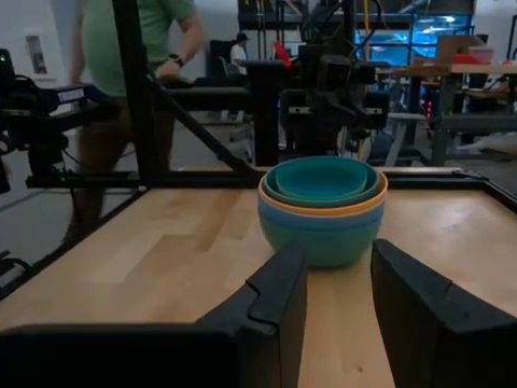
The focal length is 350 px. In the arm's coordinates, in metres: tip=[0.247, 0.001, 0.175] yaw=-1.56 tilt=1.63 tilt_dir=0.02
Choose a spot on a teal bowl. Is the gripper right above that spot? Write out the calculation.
Teal bowl: pixel (318, 178)
Going straight down, the gripper lands: below the image
Gap right in the image ≈ 0.011 m
Gap up in the image ≈ 0.409 m
Image right, in the arm's axes = (cos(yaw), sin(yaw)) = (cos(-1.56), sin(-1.56)) = (0.011, -1.000)
Image up, in the arm's axes = (-sin(yaw), cos(yaw)) = (1.000, 0.011)
Move = gap right × image right + gap up × image up = 0.011 × (0.011, -1.000) + 0.409 × (1.000, 0.011) = (0.409, -0.007) m
Goal = tip + move = (0.247, 0.001) + (0.409, -0.007) = (0.656, -0.006) m
Distance to move = √(0.409² + (-0.007)²) = 0.409 m
Lined up (within 0.02 m)? 0.409 ≥ 0.02, so no
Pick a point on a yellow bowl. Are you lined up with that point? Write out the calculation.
Yellow bowl: pixel (345, 210)
Going straight down, the gripper lands: below the image
Gap right in the image ≈ 0.037 m
Gap up in the image ≈ 0.275 m
Image right, in the arm's axes = (cos(yaw), sin(yaw)) = (cos(-1.56), sin(-1.56)) = (0.011, -1.000)
Image up, in the arm's axes = (-sin(yaw), cos(yaw)) = (1.000, 0.011)
Move = gap right × image right + gap up × image up = 0.037 × (0.011, -1.000) + 0.275 × (1.000, 0.011) = (0.275, -0.034) m
Goal = tip + move = (0.247, 0.001) + (0.275, -0.034) = (0.522, -0.033) m
Distance to move = √(0.275² + (-0.034)²) = 0.277 m
Lined up (within 0.02 m)? 0.277 ≥ 0.02, so no
